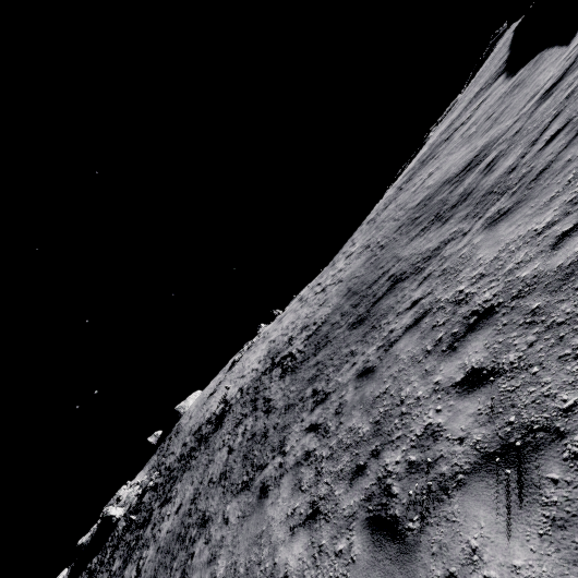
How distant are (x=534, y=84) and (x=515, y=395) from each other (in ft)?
43.0

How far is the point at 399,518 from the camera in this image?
3.70 metres

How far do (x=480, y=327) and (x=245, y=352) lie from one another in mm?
42798

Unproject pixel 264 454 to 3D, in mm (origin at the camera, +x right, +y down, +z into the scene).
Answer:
(-817, 5431, 11280)

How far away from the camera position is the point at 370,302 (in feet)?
39.4

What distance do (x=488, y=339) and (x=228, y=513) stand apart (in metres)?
9.63

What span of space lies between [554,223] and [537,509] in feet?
12.2

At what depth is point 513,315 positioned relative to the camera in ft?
13.6

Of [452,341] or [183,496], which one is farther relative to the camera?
[183,496]

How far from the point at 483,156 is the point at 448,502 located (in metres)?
12.0

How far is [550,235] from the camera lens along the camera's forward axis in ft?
15.0

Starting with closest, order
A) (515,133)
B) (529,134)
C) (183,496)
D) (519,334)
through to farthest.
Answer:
(519,334)
(529,134)
(515,133)
(183,496)

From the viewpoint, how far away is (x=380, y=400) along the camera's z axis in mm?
6100

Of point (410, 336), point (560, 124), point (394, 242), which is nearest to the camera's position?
point (410, 336)

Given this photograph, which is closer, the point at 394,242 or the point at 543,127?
the point at 543,127

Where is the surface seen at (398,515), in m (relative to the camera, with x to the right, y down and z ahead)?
(1.17, 2.44, 3.75)

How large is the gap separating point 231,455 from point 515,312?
13800mm

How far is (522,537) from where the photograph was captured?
7.88ft

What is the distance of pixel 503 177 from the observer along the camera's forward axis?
8.54 metres

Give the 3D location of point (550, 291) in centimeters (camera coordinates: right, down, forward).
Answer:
(274, 4, 381)

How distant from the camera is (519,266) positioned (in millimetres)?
4722

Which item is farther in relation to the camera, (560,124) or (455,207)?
(455,207)

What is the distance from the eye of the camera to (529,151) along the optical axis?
7944 mm
